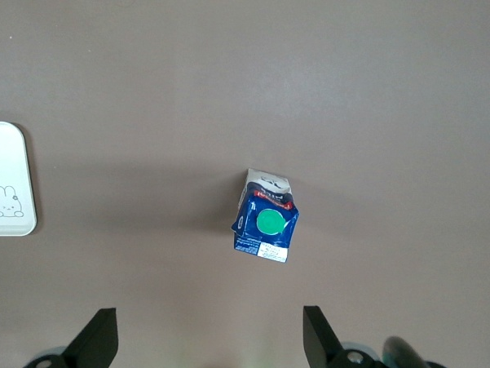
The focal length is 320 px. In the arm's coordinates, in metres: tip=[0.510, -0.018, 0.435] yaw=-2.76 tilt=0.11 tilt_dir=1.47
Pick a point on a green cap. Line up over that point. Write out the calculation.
Green cap: pixel (270, 220)
Going straight down, the gripper lands at: (235, 178)
Gap right in the image ≈ 0.050 m
Gap up in the image ≈ -0.022 m
Image right, in the arm's axes = (cos(yaw), sin(yaw)) = (cos(-2.76), sin(-2.76)) = (-0.928, -0.372)
Image up, in the arm's axes = (-sin(yaw), cos(yaw)) = (0.372, -0.928)
Move = gap right * image right + gap up * image up = 0.050 * (-0.928, -0.372) + (-0.022) * (0.372, -0.928) = (-0.055, 0.002) m
New position = tip + move = (0.510, -0.018) + (-0.055, 0.002) = (0.455, -0.016) m
Length of the move = sqrt((-0.055)^2 + 0.002^2) = 0.055 m
Lined up before moving (within 0.02 m)? 0.055 >= 0.02, so no
